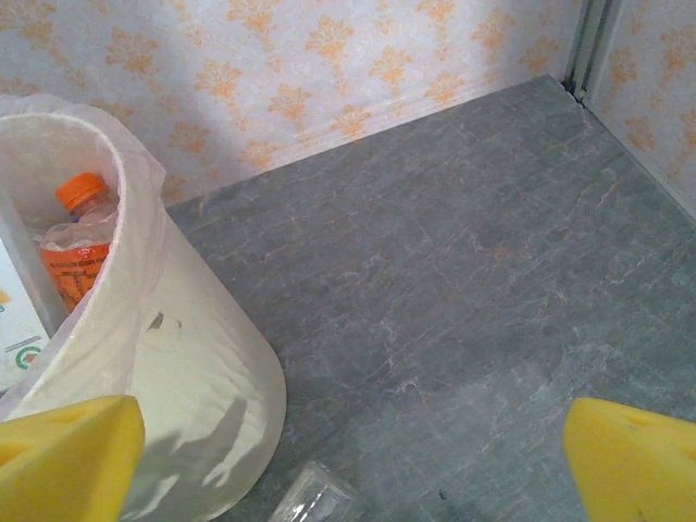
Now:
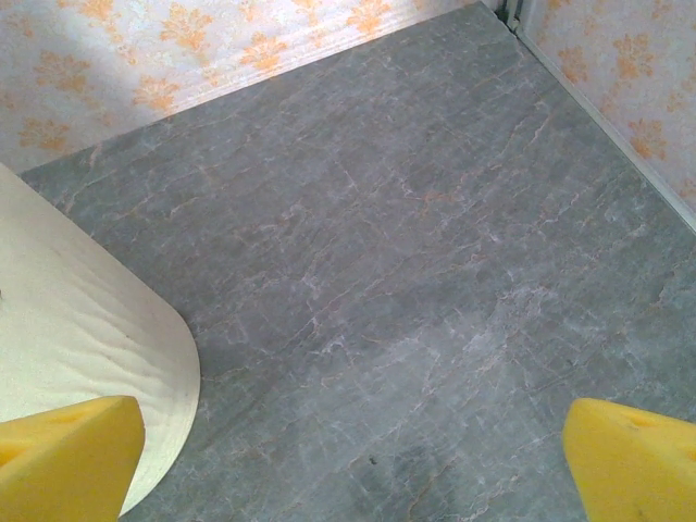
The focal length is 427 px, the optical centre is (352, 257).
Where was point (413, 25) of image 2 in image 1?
[485, 96]
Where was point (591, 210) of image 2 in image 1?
[657, 273]
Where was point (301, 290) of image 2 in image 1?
[379, 333]
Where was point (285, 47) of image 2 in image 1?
[370, 116]
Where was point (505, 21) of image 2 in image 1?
[572, 91]
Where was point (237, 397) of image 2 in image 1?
[320, 425]
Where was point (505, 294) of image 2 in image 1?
[570, 348]
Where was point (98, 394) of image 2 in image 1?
[224, 409]
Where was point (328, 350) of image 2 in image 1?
[403, 389]
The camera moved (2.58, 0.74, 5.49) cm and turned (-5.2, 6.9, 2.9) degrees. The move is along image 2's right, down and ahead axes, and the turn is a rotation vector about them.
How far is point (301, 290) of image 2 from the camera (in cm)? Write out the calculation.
Match in image 1: (379, 333)
Lens distortion: small
Without the rotation = (379, 333) rotated by (5.2, -6.9, -2.9) degrees = (330, 293)
Disparity in x = 330 - 301 = 29 px
Pixels from centre = 330 - 352 = -22 px
Depth = (focal length * move right - pixels from centre * move ahead) / disparity = (427 * 2.58 - (-22) * 5.49) / 29 = (1101.66 - (-120.78)) / 29 = 1222.44 / 29 = 42.2 cm
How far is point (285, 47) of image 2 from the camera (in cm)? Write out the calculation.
Match in image 1: (370, 116)
Lens distortion: small
Without the rotation = (370, 116) rotated by (5.2, -6.9, -2.9) degrees = (310, 72)
Disparity in x = 310 - 285 = 25 px
Pixels from centre = 310 - 352 = -42 px
Depth = (focal length * move right - pixels from centre * move ahead) / disparity = (427 * 2.58 - (-42) * 5.49) / 25 = (1101.66 - (-230.58)) / 25 = 1332.24 / 25 = 53.3 cm
